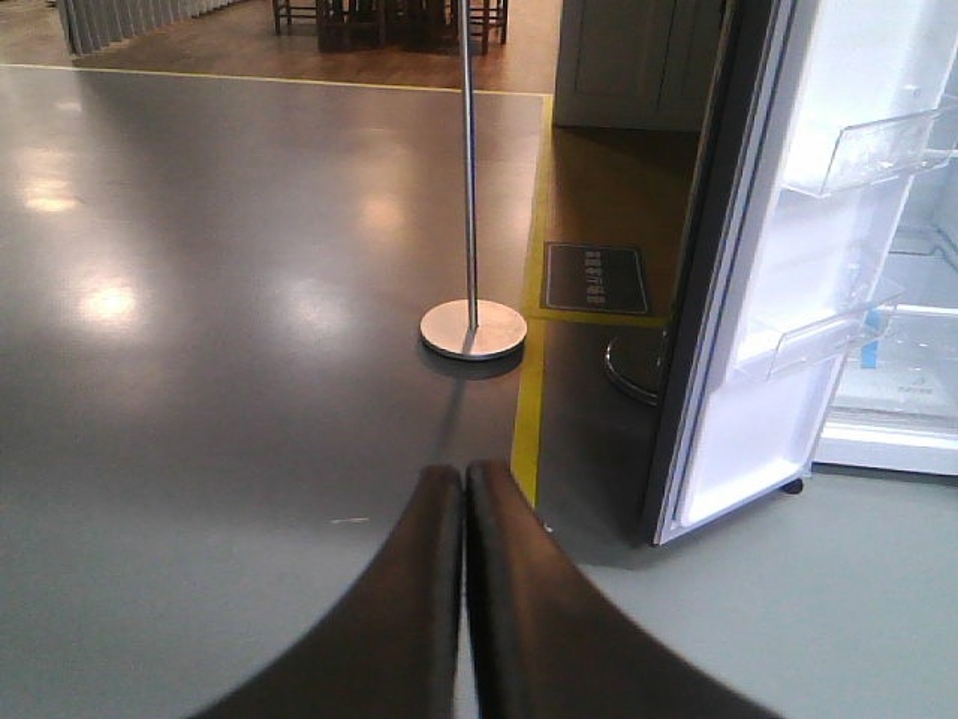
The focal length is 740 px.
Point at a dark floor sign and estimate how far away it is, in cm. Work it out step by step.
Position in the image: (587, 277)
Opposite edges: (546, 275), (642, 281)
Apparent size = √((642 - 546)² + (281 - 275)²) = 96 px
Actual size ≈ 27.6 cm
Distance from the camera = focal length × actual size / apparent size = 740 × 27.6 / 96 = 212.8 cm
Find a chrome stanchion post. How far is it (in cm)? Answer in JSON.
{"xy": [470, 328], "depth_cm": 185.1}
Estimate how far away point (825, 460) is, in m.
1.455
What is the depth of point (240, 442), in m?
1.526
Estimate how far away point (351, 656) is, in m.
0.067
